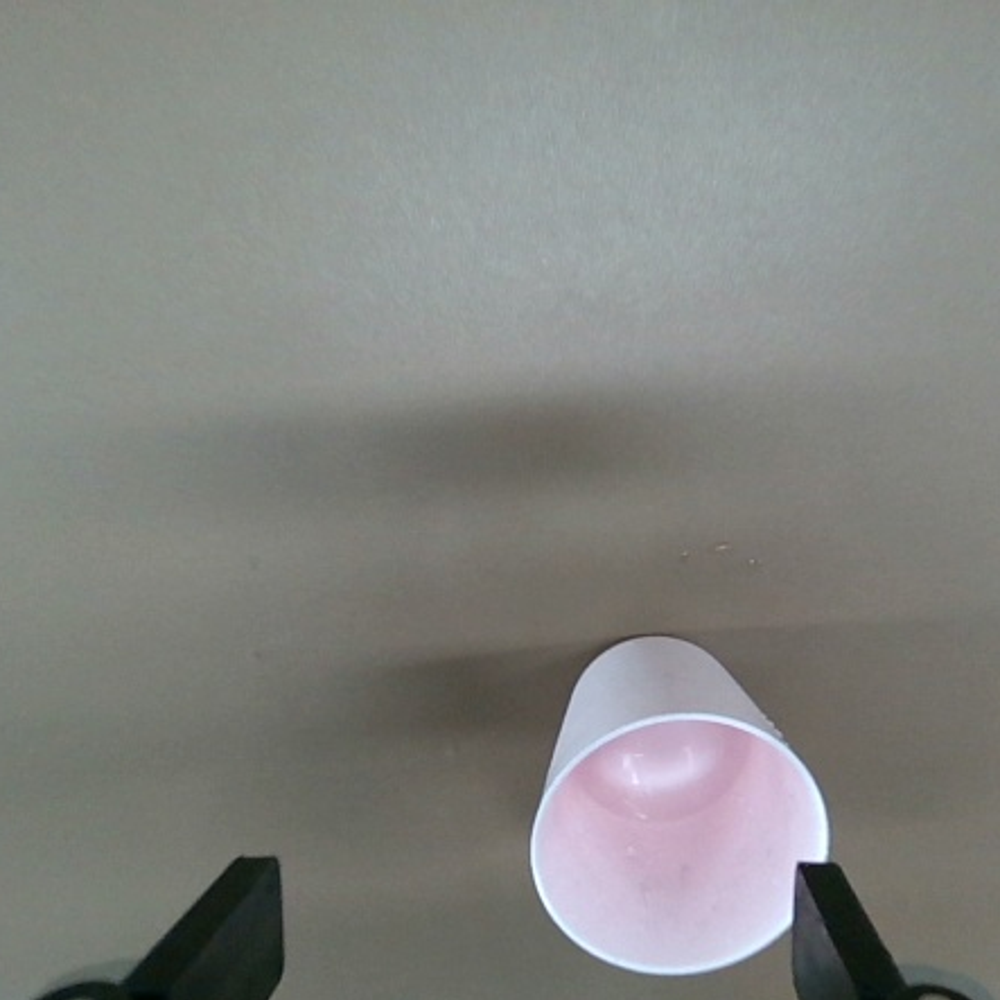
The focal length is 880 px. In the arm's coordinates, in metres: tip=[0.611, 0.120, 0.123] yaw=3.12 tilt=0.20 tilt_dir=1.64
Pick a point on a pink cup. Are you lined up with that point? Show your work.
Pink cup: pixel (676, 822)
Going straight down, the gripper lands at: (556, 629)
Error right in the picture ~ 0.037 m
Error up in the picture ~ -0.059 m
Picture right, in the arm's axes = (cos(yaw), sin(yaw)) = (cos(3.12), sin(3.12)) = (-1.000, 0.022)
Picture up, in the arm's axes = (-sin(yaw), cos(yaw)) = (-0.022, -1.000)
Move = error right * picture right + error up * picture up = 0.037 * (-1.000, 0.022) + (-0.059) * (-0.022, -1.000) = (-0.036, 0.060) m
Goal = tip + move = (0.611, 0.120) + (-0.036, 0.060) = (0.575, 0.180) m
Distance to move = sqrt((-0.036)**2 + 0.060**2) = 0.070 m
Lined up (within 0.02 m)? 0.070 >= 0.02, so no
